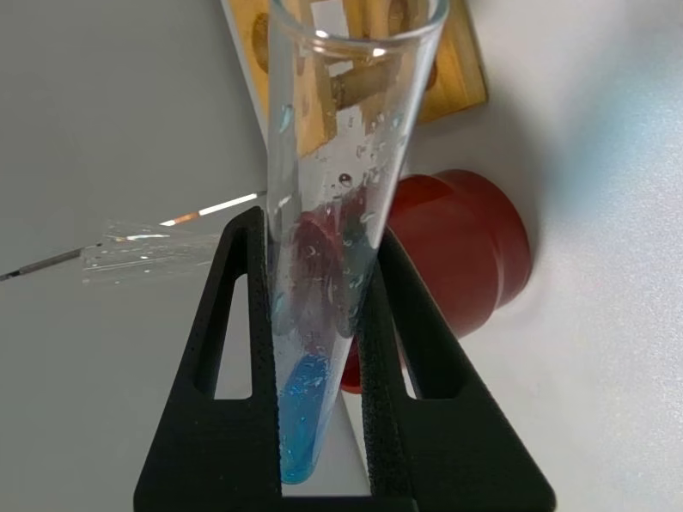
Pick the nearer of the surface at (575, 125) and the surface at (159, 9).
the surface at (575, 125)
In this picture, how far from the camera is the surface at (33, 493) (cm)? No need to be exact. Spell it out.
thirty-five centimetres
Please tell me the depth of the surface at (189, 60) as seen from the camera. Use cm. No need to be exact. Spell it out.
forty centimetres
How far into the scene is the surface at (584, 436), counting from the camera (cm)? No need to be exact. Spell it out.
twenty-seven centimetres
